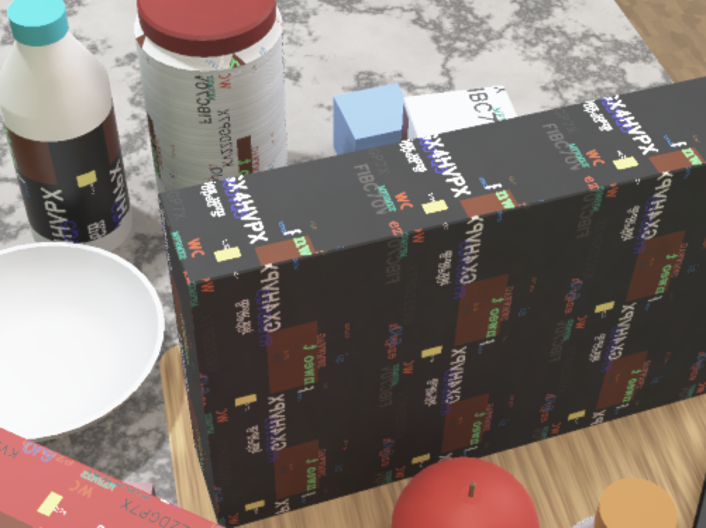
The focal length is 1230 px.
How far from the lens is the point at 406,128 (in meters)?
0.751

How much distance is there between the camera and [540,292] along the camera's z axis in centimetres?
56.7

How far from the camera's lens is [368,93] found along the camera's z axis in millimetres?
797

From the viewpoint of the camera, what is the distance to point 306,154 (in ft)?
2.697

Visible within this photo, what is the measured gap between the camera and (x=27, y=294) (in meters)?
0.717

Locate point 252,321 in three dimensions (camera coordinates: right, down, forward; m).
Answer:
(-0.042, 0.024, 0.515)

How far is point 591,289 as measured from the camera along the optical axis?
22.78 inches

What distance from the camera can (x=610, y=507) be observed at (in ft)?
1.543

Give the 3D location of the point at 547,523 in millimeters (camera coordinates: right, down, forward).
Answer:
(101, 135, 633)

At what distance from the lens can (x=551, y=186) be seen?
527 millimetres

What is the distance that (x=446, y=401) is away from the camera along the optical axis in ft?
1.994

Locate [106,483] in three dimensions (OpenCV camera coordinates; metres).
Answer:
(-0.077, 0.069, 0.384)
